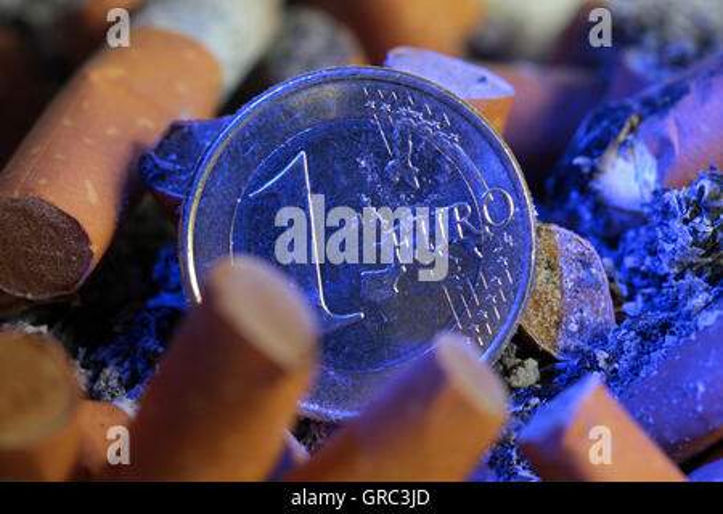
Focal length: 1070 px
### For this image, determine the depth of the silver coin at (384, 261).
7.5 centimetres, roughly.

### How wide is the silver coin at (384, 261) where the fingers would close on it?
2.4 centimetres or so.

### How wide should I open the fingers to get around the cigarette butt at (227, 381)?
Probably around 0.7 centimetres.

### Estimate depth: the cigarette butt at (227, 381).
The cigarette butt at (227, 381) sits about 5.5 centimetres away.

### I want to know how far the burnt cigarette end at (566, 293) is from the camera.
Estimated at 7.9 centimetres.

